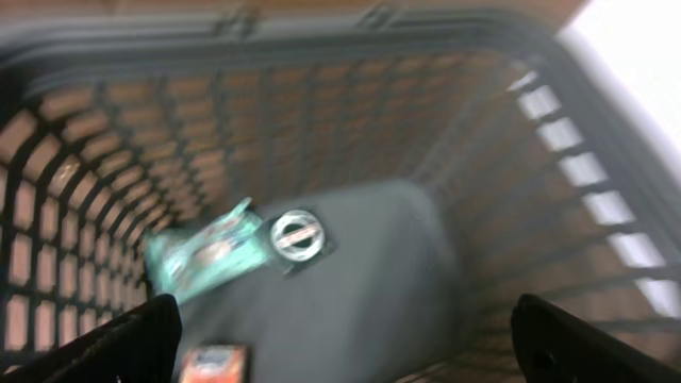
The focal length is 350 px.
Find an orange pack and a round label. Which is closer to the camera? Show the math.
Orange pack: pixel (213, 361), depth ≈ 33.6 cm
Round label: pixel (296, 234), depth ≈ 39.0 cm
Depths: 33.6 < 39.0
Answer: orange pack
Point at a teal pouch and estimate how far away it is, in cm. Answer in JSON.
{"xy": [204, 252], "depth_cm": 35.6}
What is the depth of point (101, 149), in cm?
26.6
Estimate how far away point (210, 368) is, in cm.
32.9
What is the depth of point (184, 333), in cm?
35.2
